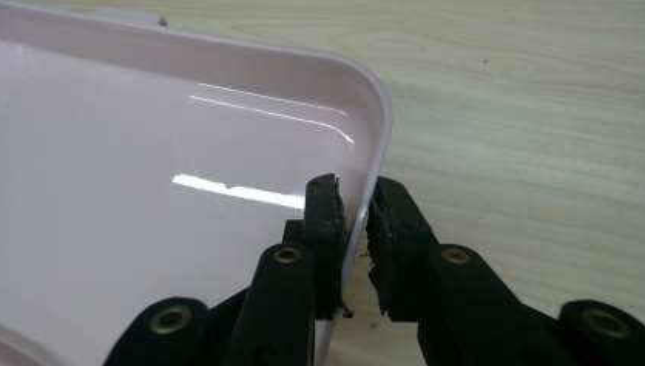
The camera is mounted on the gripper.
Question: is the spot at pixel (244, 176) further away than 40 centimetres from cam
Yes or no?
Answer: no

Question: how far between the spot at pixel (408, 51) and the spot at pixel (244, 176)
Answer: 13.1 centimetres

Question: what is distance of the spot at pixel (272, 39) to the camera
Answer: 23.1 centimetres

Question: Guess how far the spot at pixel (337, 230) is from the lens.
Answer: 7.9 centimetres

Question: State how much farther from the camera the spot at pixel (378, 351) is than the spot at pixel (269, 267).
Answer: 11.2 centimetres

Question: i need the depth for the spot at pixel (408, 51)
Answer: 21.1 centimetres

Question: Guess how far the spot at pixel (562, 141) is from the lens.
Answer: 18.4 centimetres

